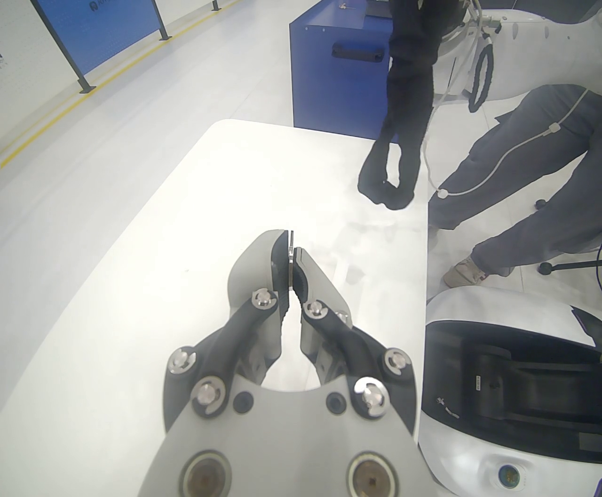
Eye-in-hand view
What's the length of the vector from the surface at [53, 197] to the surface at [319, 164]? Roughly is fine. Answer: Approximately 199 cm
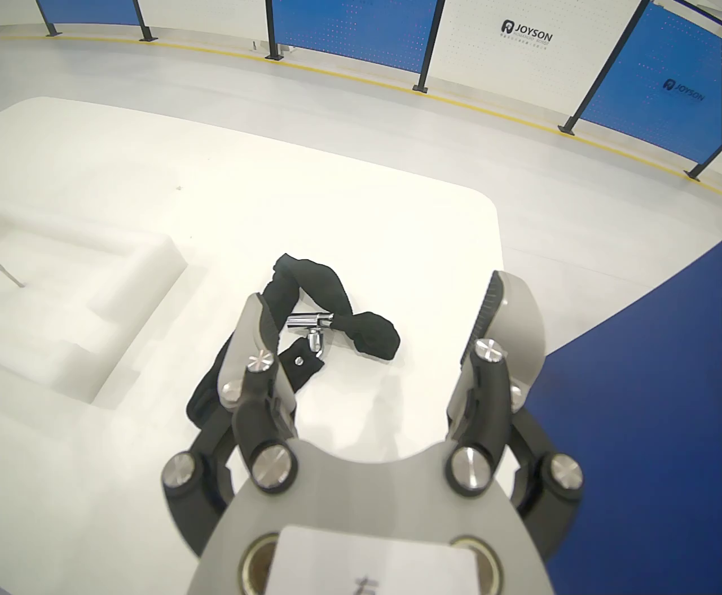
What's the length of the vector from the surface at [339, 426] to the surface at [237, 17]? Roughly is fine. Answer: Approximately 361 cm
